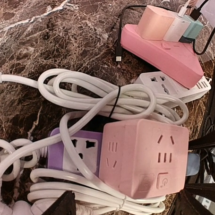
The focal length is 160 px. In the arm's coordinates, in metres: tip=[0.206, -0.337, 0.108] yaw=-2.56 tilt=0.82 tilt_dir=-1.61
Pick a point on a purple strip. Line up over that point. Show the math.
Purple strip: at (90, 153)
Going straight down, the gripper lands at: (98, 186)
Offset right in the picture ≈ -0.002 m
Offset up in the picture ≈ 0.029 m
Picture right, in the arm's axes = (cos(yaw), sin(yaw)) = (cos(-2.56), sin(-2.56)) = (-0.836, -0.549)
Picture up, in the arm's axes = (-sin(yaw), cos(yaw)) = (0.549, -0.836)
Move = offset right × picture right + offset up × picture up = -0.002 × (-0.836, -0.549) + 0.029 × (0.549, -0.836) = (0.018, -0.023) m
Target = tip + move = (0.206, -0.337) + (0.018, -0.023) = (0.224, -0.360) m
Distance to move = √(0.018² + (-0.023)²) = 0.029 m
Lined up to begin with (within 0.02 m)? 0.029 ≥ 0.02, so no
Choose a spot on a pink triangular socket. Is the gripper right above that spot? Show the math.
Pink triangular socket: at (166, 52)
Going straight down, the gripper lands at: (98, 186)
Offset right in the picture ≈ 0.089 m
Offset up in the picture ≈ 0.157 m
Picture right, in the arm's axes = (cos(yaw), sin(yaw)) = (cos(-2.56), sin(-2.56)) = (-0.836, -0.549)
Picture up, in the arm's axes = (-sin(yaw), cos(yaw)) = (0.549, -0.836)
Move = offset right × picture right + offset up × picture up = 0.089 × (-0.836, -0.549) + 0.157 × (0.549, -0.836) = (0.012, -0.180) m
Target = tip + move = (0.206, -0.337) + (0.012, -0.180) = (0.218, -0.517) m
Distance to move = √(0.012² + (-0.180)²) = 0.180 m
Lined up (within 0.02 m)? 0.180 ≥ 0.02, so no
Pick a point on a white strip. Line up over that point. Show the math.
White strip: at (175, 87)
Going straight down, the gripper lands at: (98, 186)
Offset right in the picture ≈ 0.116 m
Offset up in the picture ≈ 0.116 m
Picture right, in the arm's axes = (cos(yaw), sin(yaw)) = (cos(-2.56), sin(-2.56)) = (-0.836, -0.549)
Picture up, in the arm's axes = (-sin(yaw), cos(yaw)) = (0.549, -0.836)
Move = offset right × picture right + offset up × picture up = 0.116 × (-0.836, -0.549) + 0.116 × (0.549, -0.836) = (-0.033, -0.161) m
Target = tip + move = (0.206, -0.337) + (-0.033, -0.161) = (0.173, -0.498) m
Distance to move = √((-0.033)² + (-0.161)²) = 0.164 m
Lined up to begin with (within 0.02 m)? 0.164 ≥ 0.02, so no
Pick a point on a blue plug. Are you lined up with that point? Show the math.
Blue plug: at (191, 164)
Going straight down, the gripper lands at: (98, 186)
Offset right in the picture ≈ 0.091 m
Offset up in the picture ≈ 0.013 m
Picture right, in the arm's axes = (cos(yaw), sin(yaw)) = (cos(-2.56), sin(-2.56)) = (-0.836, -0.549)
Picture up, in the arm's axes = (-sin(yaw), cos(yaw)) = (0.549, -0.836)
Move = offset right × picture right + offset up × picture up = 0.091 × (-0.836, -0.549) + 0.013 × (0.549, -0.836) = (-0.069, -0.061) m
Target = tip + move = (0.206, -0.337) + (-0.069, -0.061) = (0.137, -0.398) m
Distance to move = √((-0.069)² + (-0.061)²) = 0.092 m
Lined up (within 0.02 m)? 0.092 ≥ 0.02, so no
